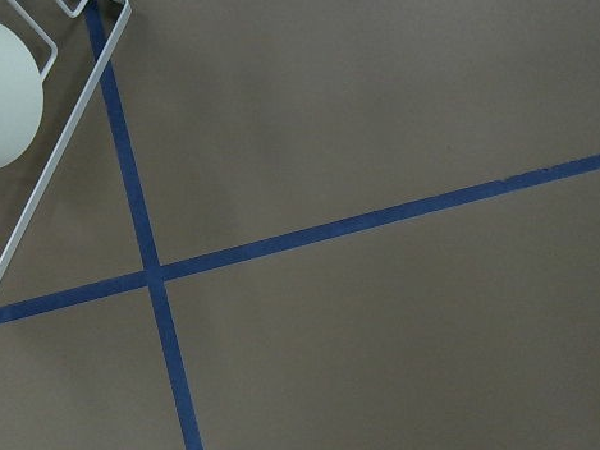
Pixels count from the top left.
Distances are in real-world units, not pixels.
measured distance the point at (443, 137) to the point at (514, 301): 4.6in
the point at (288, 289) to the point at (143, 24) straight line: 7.7in
the point at (288, 289) z-depth: 14.9in
distance from camera to the point at (143, 24): 14.9in
the point at (187, 101) camera distance: 14.9in
the point at (443, 137) camera depth: 15.7in
